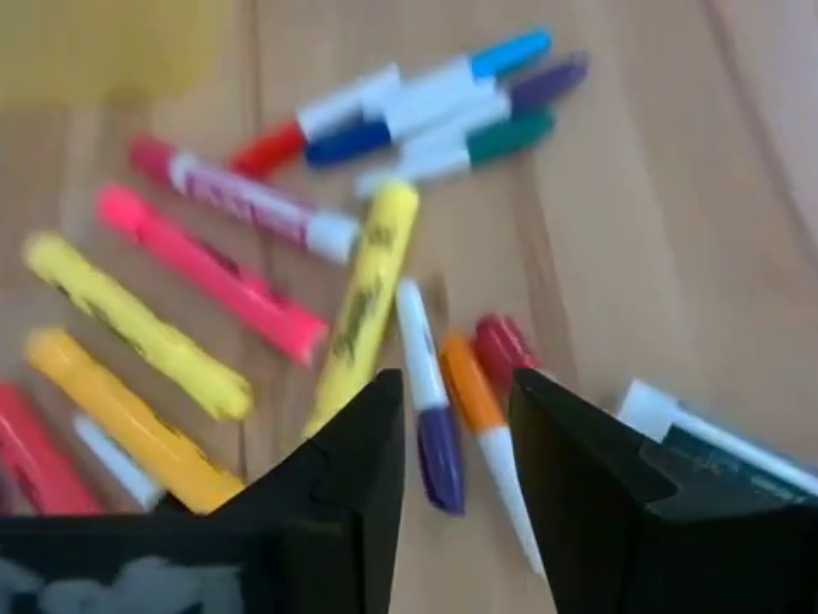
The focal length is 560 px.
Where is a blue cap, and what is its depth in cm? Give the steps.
Position in the image: (506, 57)
Edge pixels: (473, 70), (550, 39)
Size in the image = √((550 − 473)² + (70 − 39)²) = 83 px
Physical size ≈ 3.6 cm
Distance = focal length × physical size / size in the image = 560 × 3.6 / 83 = 24.3 cm
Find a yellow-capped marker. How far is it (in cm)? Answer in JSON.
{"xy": [210, 382], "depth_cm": 20.8}
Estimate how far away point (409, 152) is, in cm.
23.3
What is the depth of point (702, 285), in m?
0.208
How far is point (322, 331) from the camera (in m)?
0.208
